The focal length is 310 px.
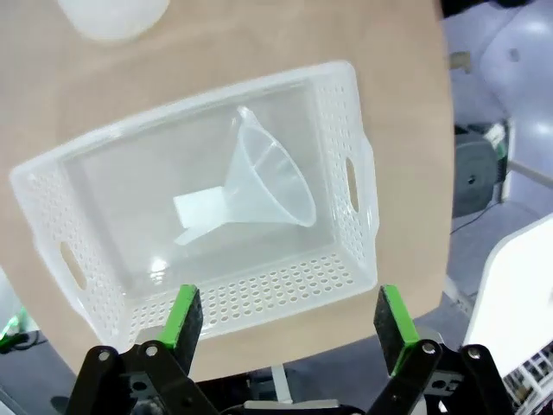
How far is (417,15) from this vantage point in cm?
26.8

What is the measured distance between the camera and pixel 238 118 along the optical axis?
0.284m

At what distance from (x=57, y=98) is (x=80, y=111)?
0.032 metres

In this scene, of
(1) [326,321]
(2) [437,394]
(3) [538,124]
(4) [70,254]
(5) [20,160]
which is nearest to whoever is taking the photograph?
(2) [437,394]

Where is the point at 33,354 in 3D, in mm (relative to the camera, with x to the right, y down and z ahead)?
(-1506, 862, 1329)

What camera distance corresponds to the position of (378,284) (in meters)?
0.400

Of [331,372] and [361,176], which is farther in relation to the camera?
[331,372]

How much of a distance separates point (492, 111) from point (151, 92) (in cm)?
168.4

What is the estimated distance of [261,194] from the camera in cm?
31.8

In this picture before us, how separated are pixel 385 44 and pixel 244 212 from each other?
232mm

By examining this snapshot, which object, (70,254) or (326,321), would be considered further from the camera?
(326,321)

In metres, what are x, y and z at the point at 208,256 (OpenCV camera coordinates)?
(-0.078, 0.047, 0.335)

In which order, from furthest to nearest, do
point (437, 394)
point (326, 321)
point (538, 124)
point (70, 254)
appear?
1. point (538, 124)
2. point (326, 321)
3. point (70, 254)
4. point (437, 394)

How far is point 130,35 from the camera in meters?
0.231

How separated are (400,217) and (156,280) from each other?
0.301 metres

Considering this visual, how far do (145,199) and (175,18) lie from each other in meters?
0.179

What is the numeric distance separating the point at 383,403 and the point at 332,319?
356 millimetres

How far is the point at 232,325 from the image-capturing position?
28.8cm

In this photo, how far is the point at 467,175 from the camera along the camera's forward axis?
0.916m

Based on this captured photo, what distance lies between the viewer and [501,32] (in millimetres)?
1136

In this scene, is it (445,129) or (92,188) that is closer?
(92,188)

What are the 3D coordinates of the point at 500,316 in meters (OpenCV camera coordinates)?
(0.488, 0.226, 0.535)

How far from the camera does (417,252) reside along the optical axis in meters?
0.392
